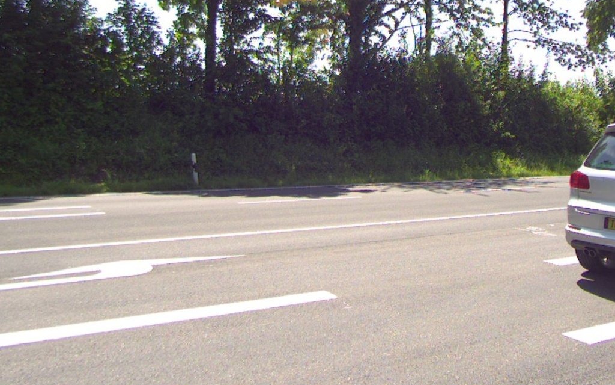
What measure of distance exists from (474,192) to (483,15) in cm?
1404

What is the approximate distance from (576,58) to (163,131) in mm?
20759

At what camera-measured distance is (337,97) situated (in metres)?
23.6

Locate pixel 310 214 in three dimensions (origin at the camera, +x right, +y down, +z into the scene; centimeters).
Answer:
(6, 35, 1002)

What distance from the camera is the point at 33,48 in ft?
58.8

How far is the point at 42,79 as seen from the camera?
18.1 m

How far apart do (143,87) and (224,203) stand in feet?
36.1

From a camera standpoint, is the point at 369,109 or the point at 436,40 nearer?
the point at 369,109

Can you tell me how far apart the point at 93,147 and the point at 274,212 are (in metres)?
9.85

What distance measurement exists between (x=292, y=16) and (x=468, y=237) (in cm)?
1760

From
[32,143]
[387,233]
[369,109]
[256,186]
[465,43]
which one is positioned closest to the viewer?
[387,233]

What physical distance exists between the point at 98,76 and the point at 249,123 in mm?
5423

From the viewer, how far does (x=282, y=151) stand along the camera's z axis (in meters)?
21.3

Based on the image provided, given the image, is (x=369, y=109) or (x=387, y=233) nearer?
(x=387, y=233)

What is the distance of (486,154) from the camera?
1029 inches

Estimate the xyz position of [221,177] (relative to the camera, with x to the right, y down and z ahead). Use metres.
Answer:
(-2.40, -0.41, 16.76)

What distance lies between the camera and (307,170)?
2079cm

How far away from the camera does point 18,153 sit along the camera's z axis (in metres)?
16.7

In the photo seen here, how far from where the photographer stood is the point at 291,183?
16.7m

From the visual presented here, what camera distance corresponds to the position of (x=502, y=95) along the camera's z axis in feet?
95.6

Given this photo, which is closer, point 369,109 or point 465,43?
point 369,109

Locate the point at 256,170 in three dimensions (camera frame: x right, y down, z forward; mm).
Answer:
(-1683, -723, 19898)

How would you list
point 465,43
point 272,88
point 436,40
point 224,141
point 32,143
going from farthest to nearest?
point 465,43
point 436,40
point 272,88
point 224,141
point 32,143
